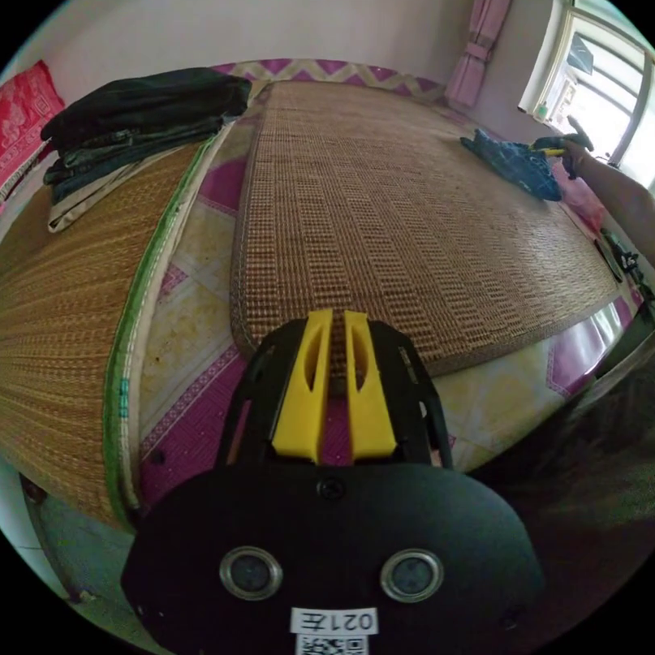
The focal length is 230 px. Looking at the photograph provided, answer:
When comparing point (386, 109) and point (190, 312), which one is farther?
point (386, 109)

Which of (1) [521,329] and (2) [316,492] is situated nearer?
(2) [316,492]

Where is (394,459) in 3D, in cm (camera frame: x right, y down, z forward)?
(2.0, 4.0, 6.2)

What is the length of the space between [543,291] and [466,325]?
0.195m

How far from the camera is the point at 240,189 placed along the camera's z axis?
286 mm

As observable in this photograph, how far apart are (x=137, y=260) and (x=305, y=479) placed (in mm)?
261

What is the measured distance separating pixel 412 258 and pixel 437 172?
293 mm

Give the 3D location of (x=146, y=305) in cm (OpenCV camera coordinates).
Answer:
(-17.1, -1.8, 17.7)

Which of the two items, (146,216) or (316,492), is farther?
(146,216)

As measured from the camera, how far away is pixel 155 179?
0.855ft

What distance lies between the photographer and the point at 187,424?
0.496 ft

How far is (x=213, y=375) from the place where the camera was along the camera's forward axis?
0.567 feet

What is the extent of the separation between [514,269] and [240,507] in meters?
0.378

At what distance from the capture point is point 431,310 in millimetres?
208

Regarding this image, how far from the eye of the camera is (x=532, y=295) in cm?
23.9

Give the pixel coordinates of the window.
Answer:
(612, 102)

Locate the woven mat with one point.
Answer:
(401, 217)

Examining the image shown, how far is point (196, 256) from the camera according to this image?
22.8cm

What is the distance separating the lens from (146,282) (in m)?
0.180
